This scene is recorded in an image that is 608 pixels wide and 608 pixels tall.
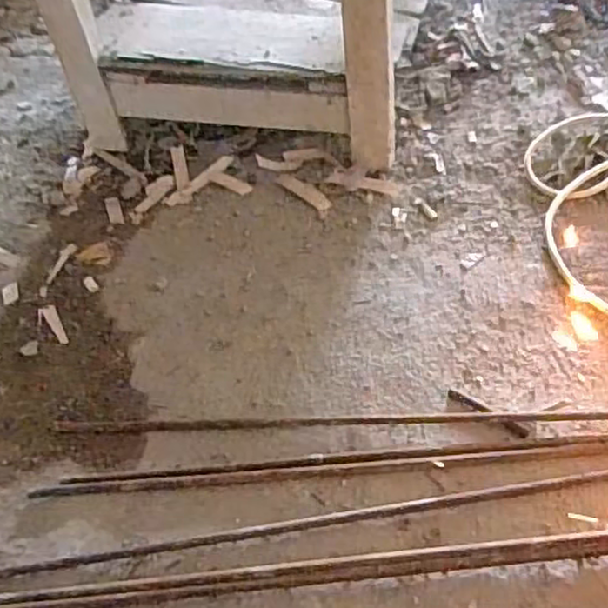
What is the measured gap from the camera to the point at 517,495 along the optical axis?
0.631 m

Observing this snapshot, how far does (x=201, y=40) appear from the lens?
3.164 feet

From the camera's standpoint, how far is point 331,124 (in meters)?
0.934

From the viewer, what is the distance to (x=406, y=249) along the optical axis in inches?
33.92

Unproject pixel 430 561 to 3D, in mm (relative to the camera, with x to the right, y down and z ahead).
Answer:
(114, 231, 598)

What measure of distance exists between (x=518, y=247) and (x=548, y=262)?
0.042 m

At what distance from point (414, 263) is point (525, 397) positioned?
22.4 cm

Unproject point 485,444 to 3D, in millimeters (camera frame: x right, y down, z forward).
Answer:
(182, 141, 670)

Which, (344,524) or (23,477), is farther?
(23,477)

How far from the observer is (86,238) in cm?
95.5

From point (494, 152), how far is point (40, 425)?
2.238 ft

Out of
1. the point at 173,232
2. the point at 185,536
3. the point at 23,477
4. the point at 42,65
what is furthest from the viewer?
the point at 42,65

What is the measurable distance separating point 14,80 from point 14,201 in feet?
1.035

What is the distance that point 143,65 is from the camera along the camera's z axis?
948mm

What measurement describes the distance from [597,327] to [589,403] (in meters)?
0.101

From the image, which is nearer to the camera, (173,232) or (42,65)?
(173,232)

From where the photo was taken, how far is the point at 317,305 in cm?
82.0

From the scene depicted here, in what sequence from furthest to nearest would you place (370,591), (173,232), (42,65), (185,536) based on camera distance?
(42,65) → (173,232) → (185,536) → (370,591)

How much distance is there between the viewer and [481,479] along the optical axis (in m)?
0.645

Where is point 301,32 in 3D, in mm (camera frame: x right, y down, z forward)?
(-1, -370, 971)

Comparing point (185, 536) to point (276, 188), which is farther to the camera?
point (276, 188)

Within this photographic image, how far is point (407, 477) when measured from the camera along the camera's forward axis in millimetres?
657

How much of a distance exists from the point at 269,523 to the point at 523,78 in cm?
78.5
